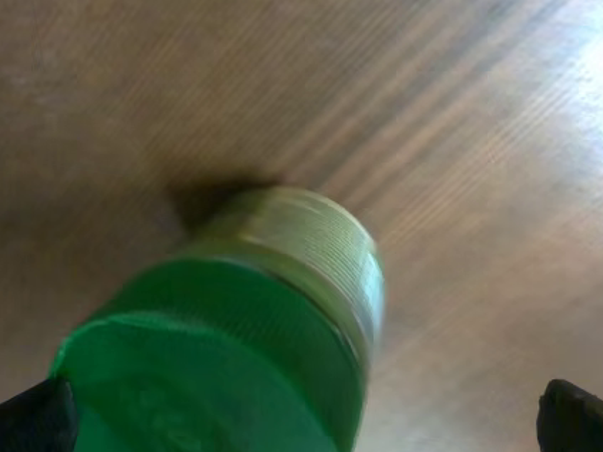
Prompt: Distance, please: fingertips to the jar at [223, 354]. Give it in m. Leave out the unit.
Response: 0.020

